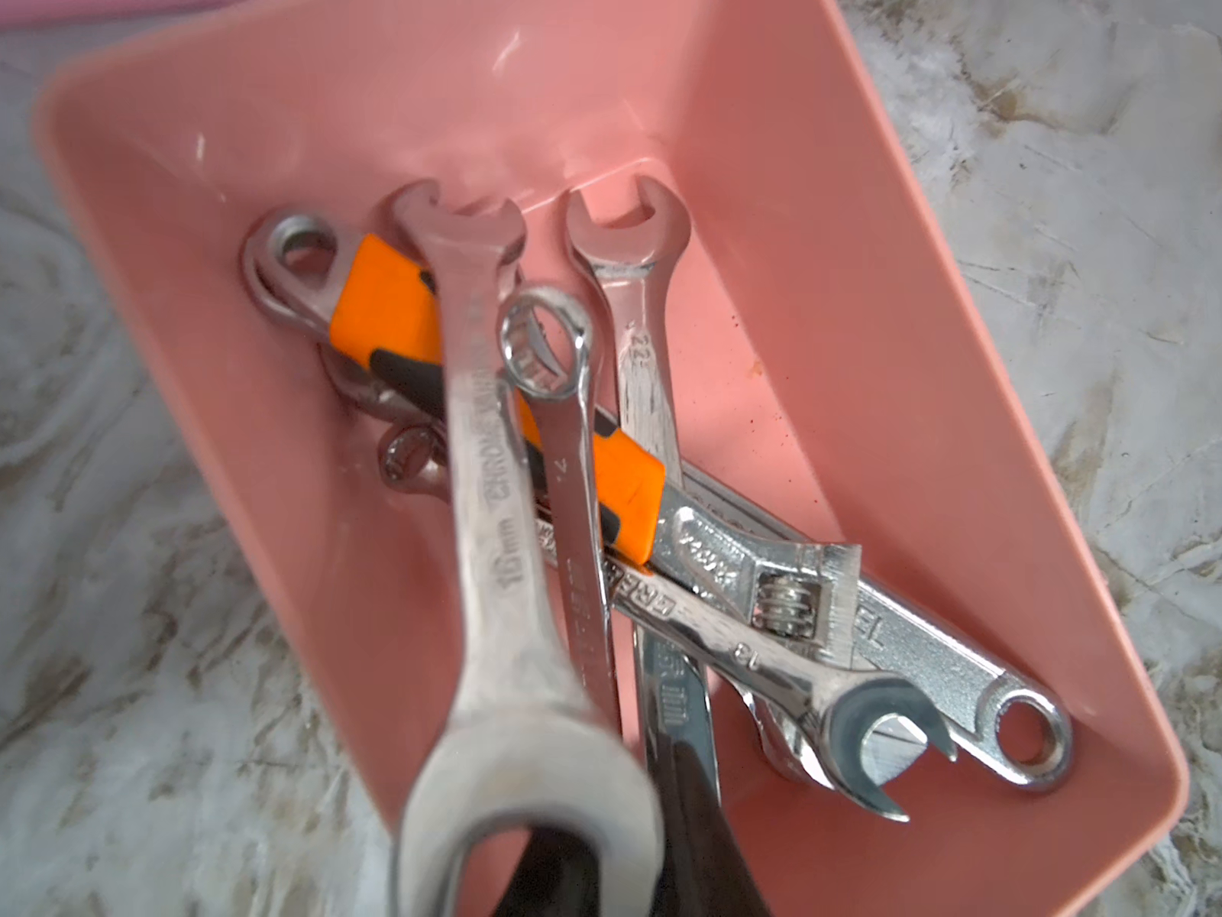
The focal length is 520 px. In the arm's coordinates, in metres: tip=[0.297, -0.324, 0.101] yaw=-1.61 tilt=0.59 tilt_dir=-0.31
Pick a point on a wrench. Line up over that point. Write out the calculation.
Wrench: pixel (563, 766)
Going straight down, the gripper lands at: (589, 654)
Gap right in the image ≈ -0.015 m
Gap up in the image ≈ 0.013 m, ignoring height (the point only appears below the landing spot because of the viewpoint)
Image right, in the arm's axes = (cos(yaw), sin(yaw)) = (cos(-1.61), sin(-1.61)) = (-0.039, -0.999)
Image up, in the arm's axes = (-sin(yaw), cos(yaw)) = (0.999, -0.039)
Move = gap right · image right + gap up · image up = -0.015 · (-0.039, -0.999) + 0.013 · (0.999, -0.039) = (0.014, 0.014) m
New position = tip + move = (0.297, -0.324) + (0.014, 0.014) = (0.311, -0.310) m
Distance to move = √(0.014² + 0.014²) = 0.01980 m
Already lined up (within 0.02 m)? 0.01980 < 0.02, so yes
